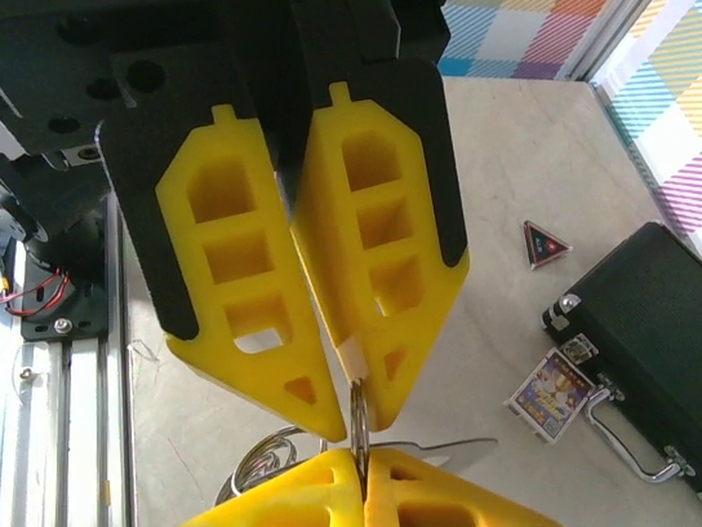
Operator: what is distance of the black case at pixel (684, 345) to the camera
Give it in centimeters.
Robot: Maybe 53 cm.
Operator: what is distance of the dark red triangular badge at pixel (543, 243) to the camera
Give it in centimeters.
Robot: Maybe 63 cm.
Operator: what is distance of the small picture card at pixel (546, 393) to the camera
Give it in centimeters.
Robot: Maybe 52 cm.
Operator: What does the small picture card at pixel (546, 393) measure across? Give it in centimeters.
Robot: Around 6 cm, I'd say.
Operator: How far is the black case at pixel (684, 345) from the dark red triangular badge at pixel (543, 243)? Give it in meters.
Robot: That's roughly 0.19 m.
